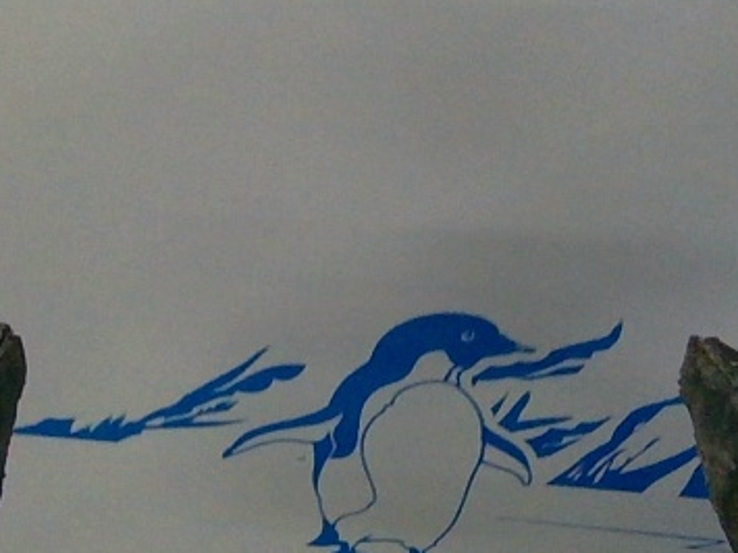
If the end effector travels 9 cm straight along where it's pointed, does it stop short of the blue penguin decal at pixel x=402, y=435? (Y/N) Y
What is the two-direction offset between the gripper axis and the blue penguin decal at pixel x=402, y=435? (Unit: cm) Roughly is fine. Right: 3 cm and down: 14 cm
